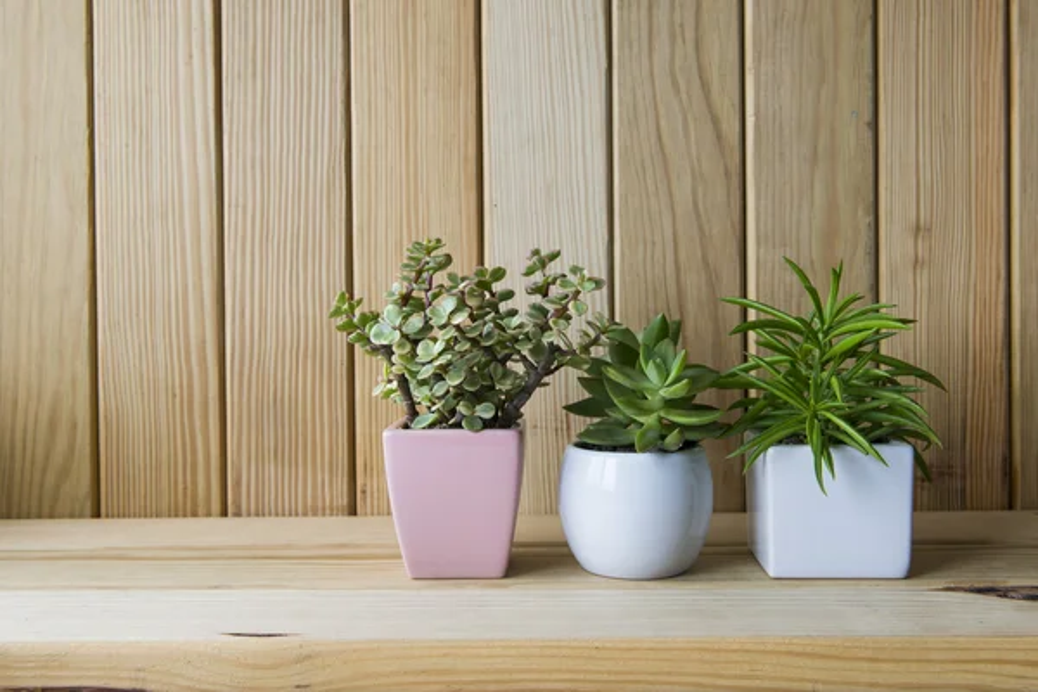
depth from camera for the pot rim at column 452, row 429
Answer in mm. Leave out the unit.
633

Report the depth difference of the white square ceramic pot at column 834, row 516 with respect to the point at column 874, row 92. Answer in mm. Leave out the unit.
-123

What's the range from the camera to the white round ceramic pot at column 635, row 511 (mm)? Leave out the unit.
625

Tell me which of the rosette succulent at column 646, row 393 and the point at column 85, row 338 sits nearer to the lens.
rosette succulent at column 646, row 393

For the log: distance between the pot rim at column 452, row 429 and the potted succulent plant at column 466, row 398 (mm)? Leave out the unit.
19

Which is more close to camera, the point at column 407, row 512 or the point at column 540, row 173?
point at column 407, row 512

